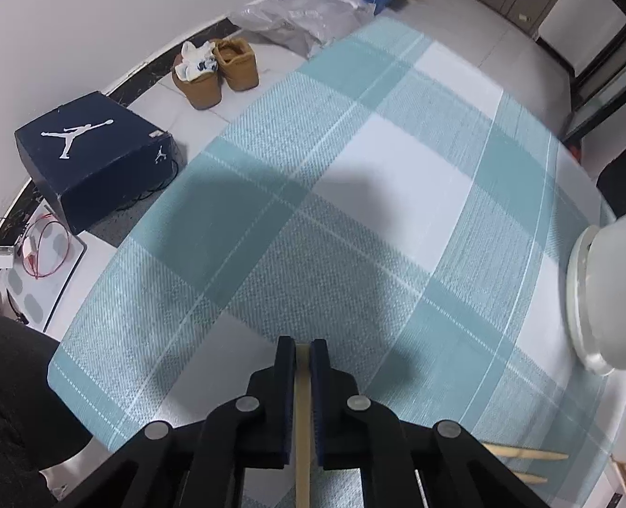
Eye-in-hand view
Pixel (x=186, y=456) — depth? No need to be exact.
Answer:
It's roughly 6 cm from the lens.
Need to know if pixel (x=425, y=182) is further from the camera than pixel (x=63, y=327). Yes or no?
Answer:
no
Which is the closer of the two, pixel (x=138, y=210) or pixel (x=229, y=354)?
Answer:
It's pixel (x=229, y=354).
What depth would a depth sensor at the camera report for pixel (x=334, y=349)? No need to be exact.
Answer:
12 cm, roughly.
